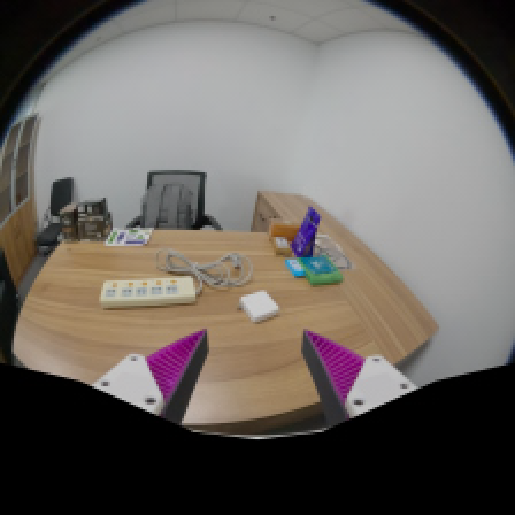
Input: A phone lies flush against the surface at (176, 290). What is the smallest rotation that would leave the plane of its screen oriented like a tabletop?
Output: Around 3°
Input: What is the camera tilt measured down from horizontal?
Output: Around 32°
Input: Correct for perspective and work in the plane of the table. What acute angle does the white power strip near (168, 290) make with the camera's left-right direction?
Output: Around 22°
